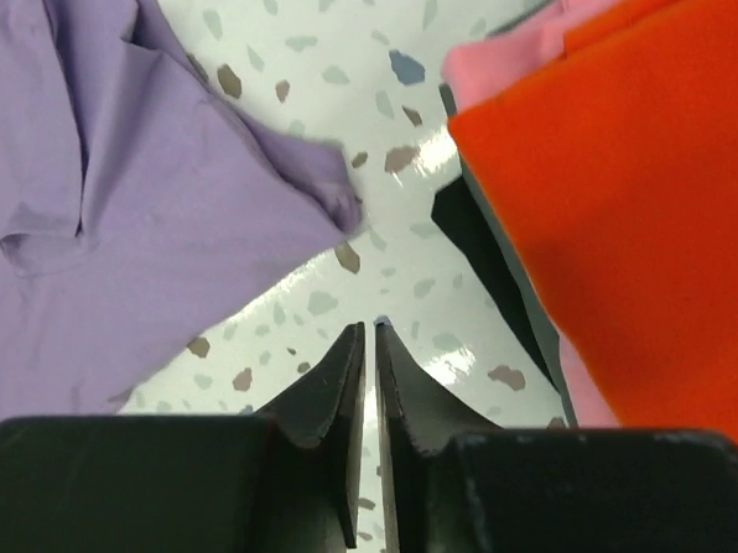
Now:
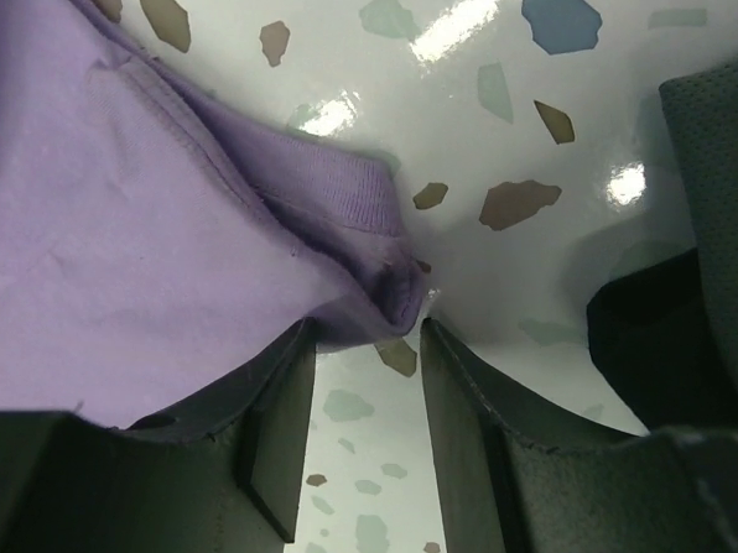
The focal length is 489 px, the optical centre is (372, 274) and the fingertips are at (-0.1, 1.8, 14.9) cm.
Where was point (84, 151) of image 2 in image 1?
[181, 151]
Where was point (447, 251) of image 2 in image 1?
[370, 189]
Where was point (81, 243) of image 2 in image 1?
[169, 205]
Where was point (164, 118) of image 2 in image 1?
[233, 127]
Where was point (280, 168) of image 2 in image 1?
[284, 153]
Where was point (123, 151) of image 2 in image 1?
[205, 149]
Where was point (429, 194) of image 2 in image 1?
[358, 159]
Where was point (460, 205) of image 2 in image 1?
[374, 163]
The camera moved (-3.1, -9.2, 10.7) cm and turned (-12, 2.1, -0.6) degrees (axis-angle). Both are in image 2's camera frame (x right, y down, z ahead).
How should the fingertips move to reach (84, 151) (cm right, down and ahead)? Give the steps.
Same point in image 1: (181, 151)
Lens distortion: small
Without the rotation = (181, 151) rotated by (12, -2.1, 0.6) degrees = (145, 29)
Shift in y = 29 - 151 = -122 px
Pixels from centre = 29 - 274 = -245 px
Depth = (focal length * move down - pixels from centre * move ahead) / shift = (489 * (-9.2) - (-245) * 10.7) / (-122) = (-4498.8 - (-2621.5)) / (-122) = -1877.3 / (-122) = 15.4 cm
Right of the camera = (x - centre x) * depth / focal length = (84 - 372) * 15.4 / 489 = -9.1 cm
Down from the camera = (y - centre y) * depth / focal length = (151 - 274) * 15.4 / 489 = -3.9 cm
Offset = (right, down, depth) - fingertips = (-9.1, -3.9, 15.4) - (-0.1, 1.8, 14.9) = (-9.0, -5.7, 0.5) cm
Would closing now pinch that exact spot? no
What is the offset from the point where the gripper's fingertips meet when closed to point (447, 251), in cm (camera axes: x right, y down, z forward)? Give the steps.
Same point in image 1: (370, 189)
Lens distortion: small
Without the rotation = (370, 189) rotated by (12, -2.1, 0.6) degrees = (353, 78)
Shift in y = 78 - 251 = -173 px
Pixels from centre = 78 - 274 = -196 px
Depth = (focal length * move down - pixels from centre * move ahead) / shift = (489 * (-9.2) - (-196) * 10.7) / (-173) = (-4498.8 - (-2097.2)) / (-173) = -2401.6 / (-173) = 13.9 cm
Right of the camera = (x - centre x) * depth / focal length = (447 - 372) * 13.9 / 489 = 2.1 cm
Down from the camera = (y - centre y) * depth / focal length = (251 - 274) * 13.9 / 489 = -0.7 cm
Offset = (right, down, depth) - fingertips = (2.1, -0.7, 13.9) - (-0.1, 1.8, 14.9) = (2.2, -2.5, -1.0) cm
Would closing now pinch that exact spot? no
